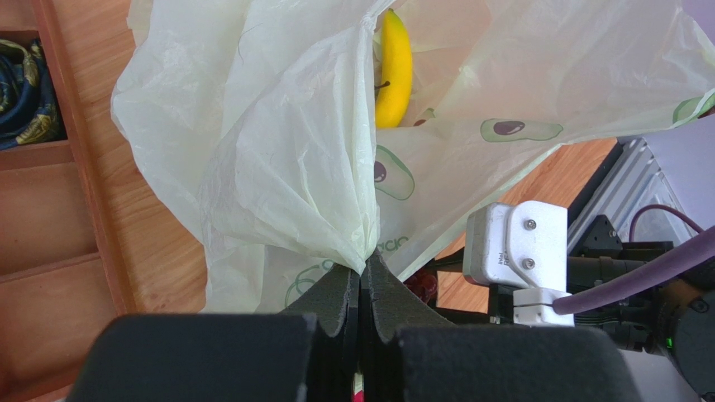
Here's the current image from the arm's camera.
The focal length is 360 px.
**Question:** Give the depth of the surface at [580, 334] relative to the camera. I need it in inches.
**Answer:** It's roughly 1.3 inches from the lens.

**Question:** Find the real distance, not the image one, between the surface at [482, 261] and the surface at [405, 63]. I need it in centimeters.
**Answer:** Just about 27.9 centimeters.

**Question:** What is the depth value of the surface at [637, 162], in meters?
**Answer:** It's about 0.653 meters away.

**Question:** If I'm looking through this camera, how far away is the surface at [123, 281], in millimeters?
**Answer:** Around 284 millimeters.

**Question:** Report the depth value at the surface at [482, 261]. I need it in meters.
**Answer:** It's roughly 0.185 meters from the lens.

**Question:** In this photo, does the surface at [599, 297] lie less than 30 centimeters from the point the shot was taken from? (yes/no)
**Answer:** yes

